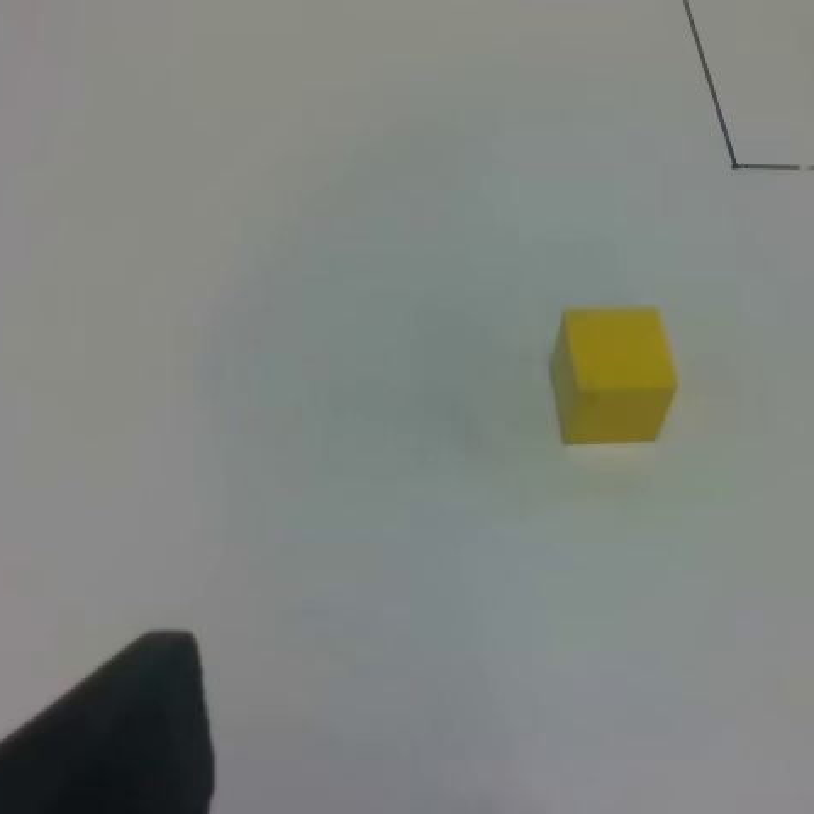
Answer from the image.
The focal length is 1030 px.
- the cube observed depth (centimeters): 37
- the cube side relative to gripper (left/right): right
